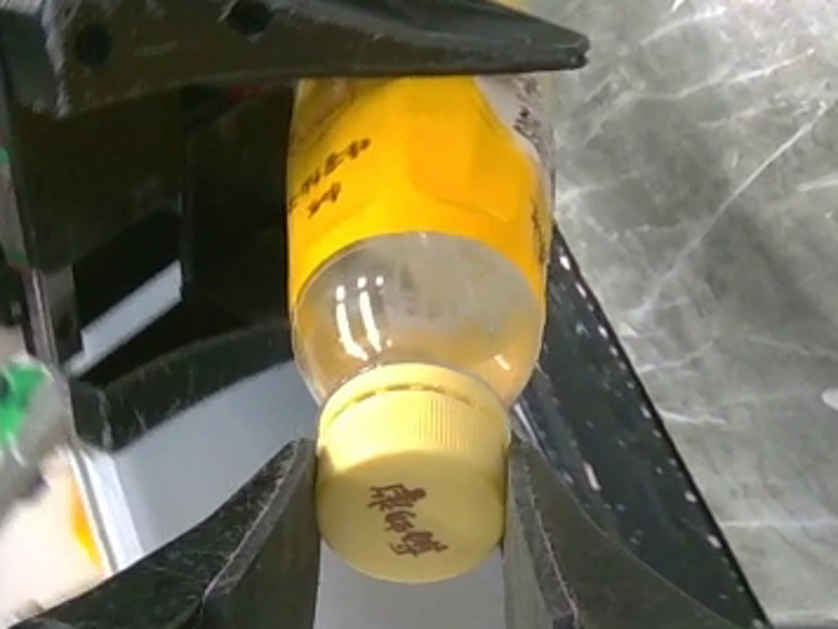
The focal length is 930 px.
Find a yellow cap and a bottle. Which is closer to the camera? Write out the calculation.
Yellow cap: pixel (410, 493), depth ≈ 13.7 cm
Bottle: pixel (420, 182), depth ≈ 17.9 cm
Depths: 13.7 < 17.9
Answer: yellow cap
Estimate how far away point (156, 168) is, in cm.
20.4
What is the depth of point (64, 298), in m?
0.20
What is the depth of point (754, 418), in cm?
37.4
